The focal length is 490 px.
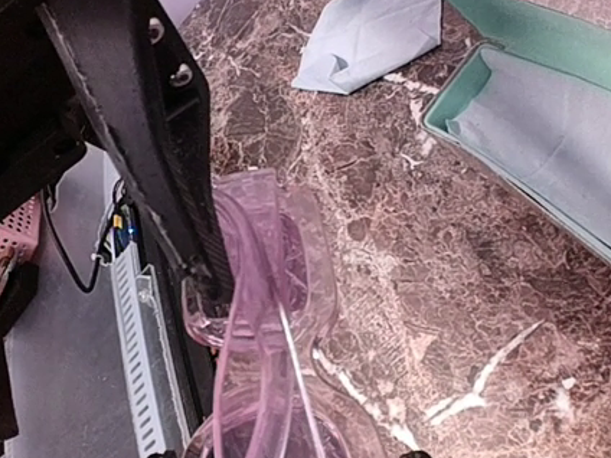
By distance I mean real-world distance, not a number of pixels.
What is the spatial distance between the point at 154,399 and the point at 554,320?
303mm

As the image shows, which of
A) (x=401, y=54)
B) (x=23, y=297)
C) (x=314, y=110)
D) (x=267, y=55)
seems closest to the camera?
(x=401, y=54)

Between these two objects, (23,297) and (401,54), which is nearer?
(401,54)

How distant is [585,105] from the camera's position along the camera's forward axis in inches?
8.01

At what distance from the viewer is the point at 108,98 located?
8.9cm

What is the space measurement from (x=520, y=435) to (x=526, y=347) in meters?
0.039

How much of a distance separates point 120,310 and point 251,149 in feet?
0.679

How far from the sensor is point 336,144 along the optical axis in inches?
13.18

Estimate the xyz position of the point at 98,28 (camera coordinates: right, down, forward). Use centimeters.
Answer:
(-4.1, -4.1, 8.8)

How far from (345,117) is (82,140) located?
0.739 feet

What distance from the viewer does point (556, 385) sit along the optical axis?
187 mm

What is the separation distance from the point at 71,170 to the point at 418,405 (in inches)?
27.52

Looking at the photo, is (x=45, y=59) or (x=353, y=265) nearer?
(x=45, y=59)

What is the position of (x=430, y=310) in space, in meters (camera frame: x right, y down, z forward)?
(0.063, 0.041, 0.244)

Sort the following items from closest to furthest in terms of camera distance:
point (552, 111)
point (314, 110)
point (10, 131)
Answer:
point (10, 131)
point (552, 111)
point (314, 110)

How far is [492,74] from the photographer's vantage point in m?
0.258

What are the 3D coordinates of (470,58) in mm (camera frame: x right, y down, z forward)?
(95, -97, 260)

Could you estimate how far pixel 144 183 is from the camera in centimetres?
9.1

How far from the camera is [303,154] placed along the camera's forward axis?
0.355 meters

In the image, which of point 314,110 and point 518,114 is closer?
point 518,114

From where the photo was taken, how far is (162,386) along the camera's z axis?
36.8cm

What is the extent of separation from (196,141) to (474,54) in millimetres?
197

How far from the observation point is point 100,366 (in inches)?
17.76
